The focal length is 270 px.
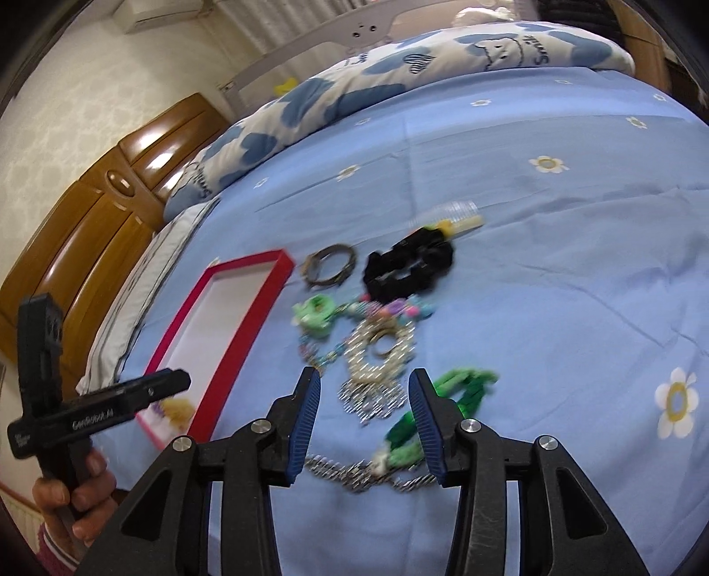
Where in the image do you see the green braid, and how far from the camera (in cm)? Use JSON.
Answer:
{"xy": [461, 390], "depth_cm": 15.5}

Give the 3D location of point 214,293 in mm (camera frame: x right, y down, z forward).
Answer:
(-250, -16, 422)

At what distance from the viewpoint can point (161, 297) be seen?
0.57 metres

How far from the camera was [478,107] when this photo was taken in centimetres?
42.1

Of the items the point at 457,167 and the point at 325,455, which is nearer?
the point at 325,455

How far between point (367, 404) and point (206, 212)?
0.88 m

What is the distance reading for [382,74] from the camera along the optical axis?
0.61 meters

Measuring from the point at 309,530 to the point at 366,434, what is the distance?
8.5cm

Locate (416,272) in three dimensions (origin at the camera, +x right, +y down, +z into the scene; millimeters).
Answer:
(46, -25, 221)

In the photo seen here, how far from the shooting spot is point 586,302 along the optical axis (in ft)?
0.48

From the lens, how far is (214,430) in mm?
230

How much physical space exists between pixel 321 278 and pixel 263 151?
0.76 m

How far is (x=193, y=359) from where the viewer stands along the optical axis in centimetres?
32.9

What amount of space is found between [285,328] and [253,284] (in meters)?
0.13

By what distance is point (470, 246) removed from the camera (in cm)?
23.3

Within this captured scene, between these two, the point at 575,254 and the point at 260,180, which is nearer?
the point at 575,254

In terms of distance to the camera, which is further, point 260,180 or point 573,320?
point 260,180

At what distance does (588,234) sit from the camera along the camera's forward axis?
0.17 meters

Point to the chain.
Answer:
[355,472]
